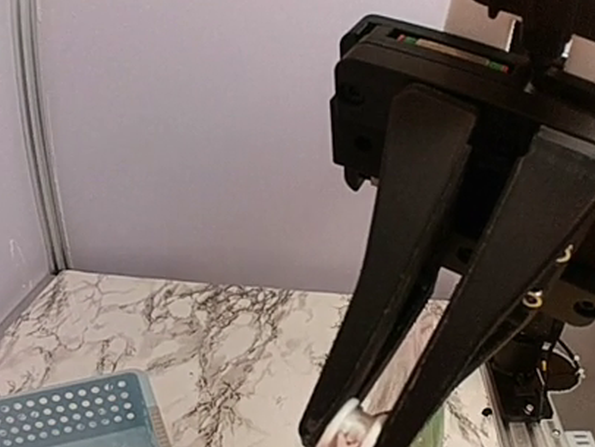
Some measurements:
[request] Camera distance of point (402, 31) (m)? Tell me briefly.
[reply] About 0.126 m from the camera.
[request] which is deeper point (188, 307) or point (465, 416)
Tell me briefly.
[reply] Point (188, 307) sits farther back.
[request] Depth estimate for point (576, 392), please. In m, please. Tell me briefly.
[reply] Maybe 0.563 m.
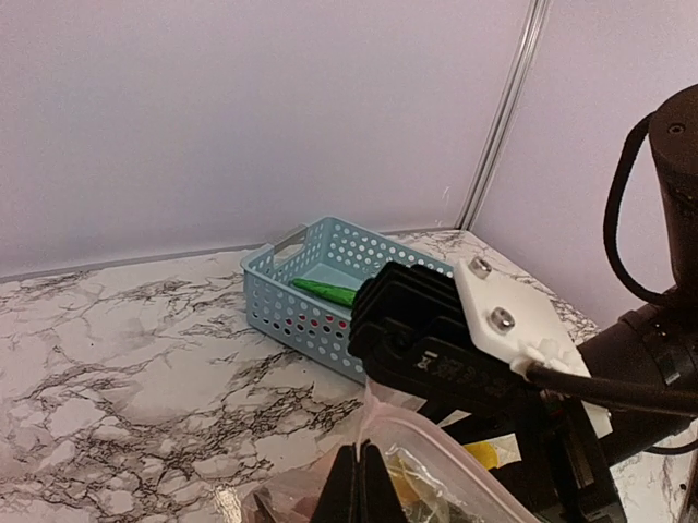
[request] Camera distance of point (65, 351) (m)? Tell me briefly.
[reply] About 0.306 m from the camera.
[request] which is deeper point (554, 315) or point (293, 129)
Tell me briefly.
[reply] Point (293, 129) sits farther back.
[request] Depth estimate for point (218, 15), please. In m, please. Tell me briefly.
[reply] Maybe 0.384 m.
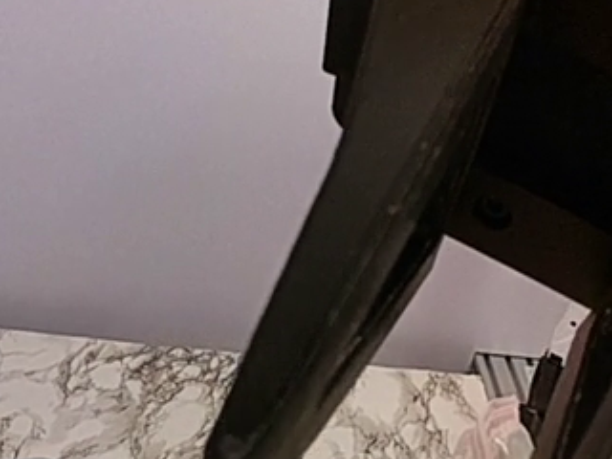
[request] Camera distance of point (25, 362) (m)? Tell me briefly.
[reply] About 0.713 m from the camera.
[request] which is deeper point (364, 140) or point (241, 75)
Tell me briefly.
[reply] Point (241, 75) sits farther back.
[request] Depth estimate for point (21, 249), please. In m, please. Tell me briefly.
[reply] Maybe 0.794 m.
